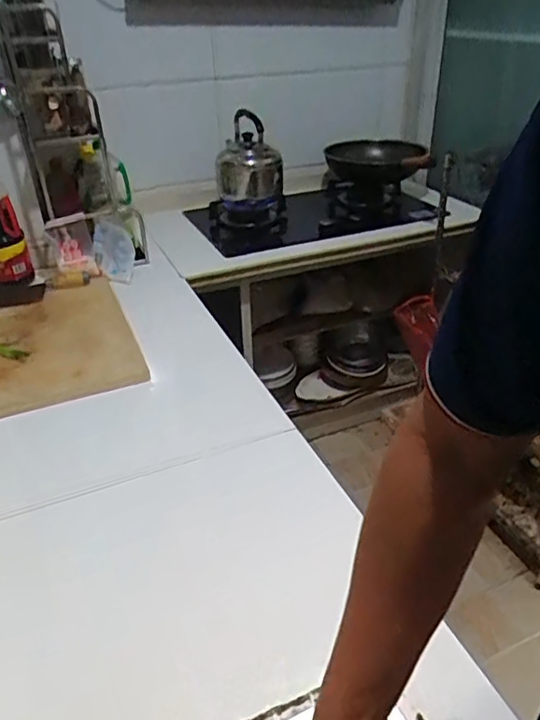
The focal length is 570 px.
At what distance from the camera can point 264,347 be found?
1.951 metres

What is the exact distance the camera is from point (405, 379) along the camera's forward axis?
6.705 ft

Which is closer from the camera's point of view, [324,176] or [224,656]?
[224,656]

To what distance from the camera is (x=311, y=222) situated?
6.031 feet

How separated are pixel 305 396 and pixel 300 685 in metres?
1.209

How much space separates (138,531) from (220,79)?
1298mm

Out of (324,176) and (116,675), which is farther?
(324,176)

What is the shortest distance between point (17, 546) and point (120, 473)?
3.366 ft

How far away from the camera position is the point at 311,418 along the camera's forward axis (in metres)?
1.994

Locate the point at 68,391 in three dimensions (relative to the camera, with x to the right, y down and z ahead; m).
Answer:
(-0.360, 0.056, 1.010)

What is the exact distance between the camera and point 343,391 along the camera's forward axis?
6.589 ft

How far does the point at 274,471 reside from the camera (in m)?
0.930

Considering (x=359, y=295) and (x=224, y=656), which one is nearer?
(x=224, y=656)

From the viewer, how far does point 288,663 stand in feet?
2.800

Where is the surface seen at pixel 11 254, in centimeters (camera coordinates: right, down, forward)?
(-60.0, -24.4, 131.5)

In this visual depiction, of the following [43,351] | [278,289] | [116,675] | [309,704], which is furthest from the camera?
[278,289]

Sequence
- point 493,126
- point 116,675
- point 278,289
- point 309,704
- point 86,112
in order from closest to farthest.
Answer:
1. point 309,704
2. point 116,675
3. point 86,112
4. point 493,126
5. point 278,289

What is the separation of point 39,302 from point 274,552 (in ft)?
2.502

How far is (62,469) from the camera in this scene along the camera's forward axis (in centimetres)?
164.8

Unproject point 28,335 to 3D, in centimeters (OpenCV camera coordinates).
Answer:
(-49.1, -5.0, 115.1)

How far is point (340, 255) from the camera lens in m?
1.529

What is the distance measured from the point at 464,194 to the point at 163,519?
1.145 meters

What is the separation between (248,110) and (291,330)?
67.0cm
